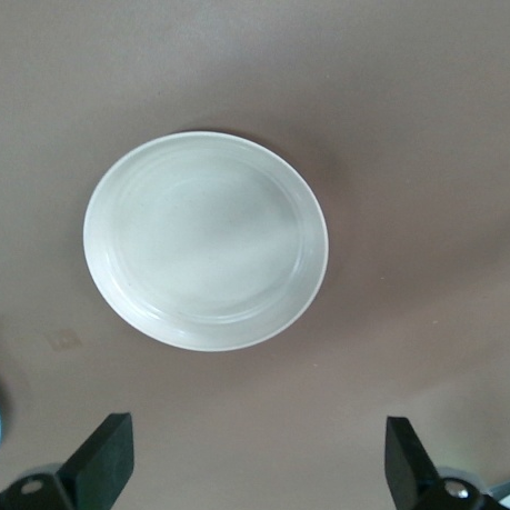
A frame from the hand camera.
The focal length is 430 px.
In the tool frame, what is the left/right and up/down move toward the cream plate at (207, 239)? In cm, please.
Left 6.0 centimeters, up 6.0 centimeters.
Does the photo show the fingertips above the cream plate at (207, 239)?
No.
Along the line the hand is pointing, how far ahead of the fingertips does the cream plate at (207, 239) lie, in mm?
215 millimeters.
